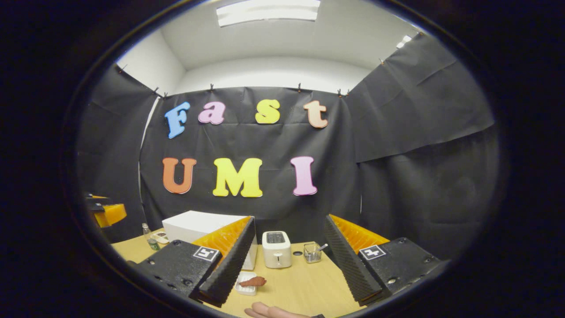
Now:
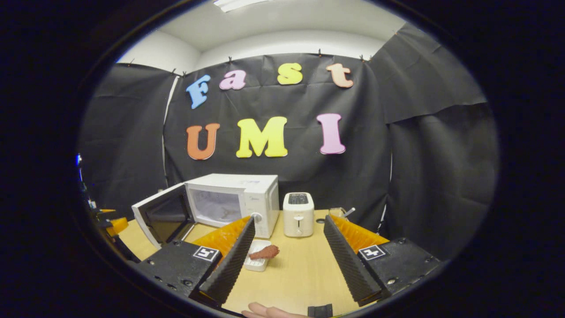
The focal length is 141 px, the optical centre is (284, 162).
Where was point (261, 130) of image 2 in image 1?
[237, 170]
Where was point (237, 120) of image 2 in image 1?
[213, 158]
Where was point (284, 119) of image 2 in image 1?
[259, 161]
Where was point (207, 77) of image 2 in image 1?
[186, 105]
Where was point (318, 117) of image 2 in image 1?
[291, 160]
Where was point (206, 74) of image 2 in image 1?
[186, 101]
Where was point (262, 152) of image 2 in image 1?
[238, 192]
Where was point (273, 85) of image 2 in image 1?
[250, 124]
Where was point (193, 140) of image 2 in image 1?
[170, 172]
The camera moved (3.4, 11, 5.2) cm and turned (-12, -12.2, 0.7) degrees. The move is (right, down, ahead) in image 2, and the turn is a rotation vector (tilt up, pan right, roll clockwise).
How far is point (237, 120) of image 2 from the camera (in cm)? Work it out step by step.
Match in image 1: (213, 158)
Lens distortion: too large to triangulate
Depth ≈ 95.1 cm
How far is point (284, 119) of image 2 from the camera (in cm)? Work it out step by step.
Match in image 1: (259, 161)
Lens distortion: too large to triangulate
Depth ≈ 92.1 cm
